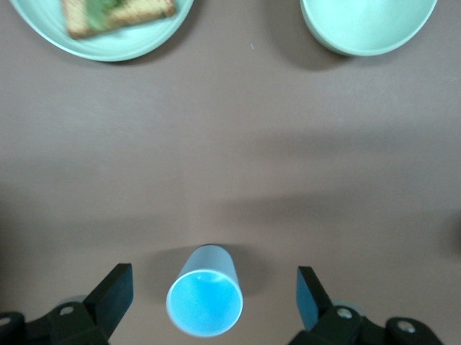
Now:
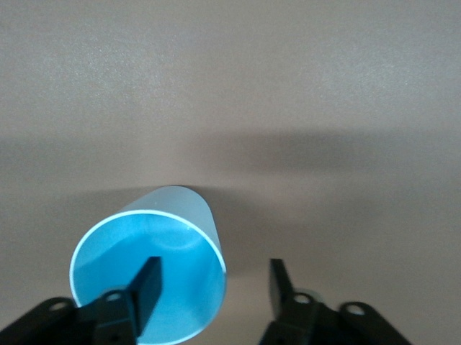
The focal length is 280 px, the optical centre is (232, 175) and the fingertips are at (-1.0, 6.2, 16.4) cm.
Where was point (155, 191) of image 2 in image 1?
[198, 250]
